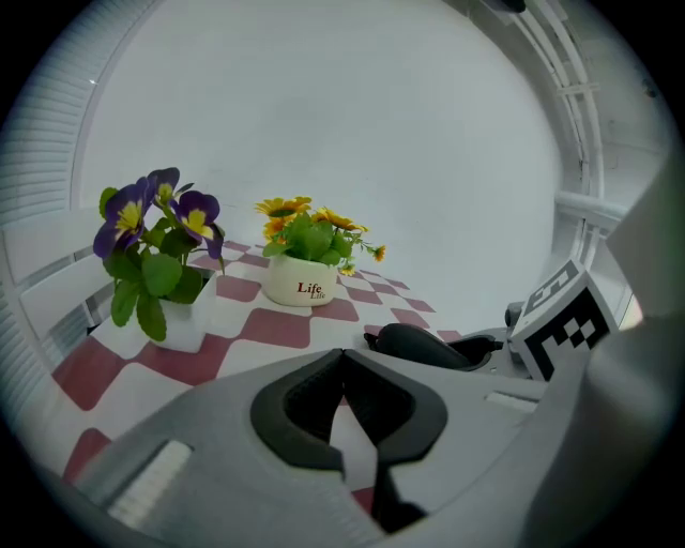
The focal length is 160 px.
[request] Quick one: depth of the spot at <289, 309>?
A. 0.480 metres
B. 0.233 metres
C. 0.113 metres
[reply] B. 0.233 metres
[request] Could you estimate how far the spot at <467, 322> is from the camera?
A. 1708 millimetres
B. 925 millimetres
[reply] B. 925 millimetres
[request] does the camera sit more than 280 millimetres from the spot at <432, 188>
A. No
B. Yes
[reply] B. Yes
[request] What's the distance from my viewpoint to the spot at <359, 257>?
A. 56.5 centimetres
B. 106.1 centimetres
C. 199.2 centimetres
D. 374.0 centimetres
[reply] A. 56.5 centimetres
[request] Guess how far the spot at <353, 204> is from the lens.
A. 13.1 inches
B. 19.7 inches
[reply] B. 19.7 inches
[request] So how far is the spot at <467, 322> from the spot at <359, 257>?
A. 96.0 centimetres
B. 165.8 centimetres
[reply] A. 96.0 centimetres
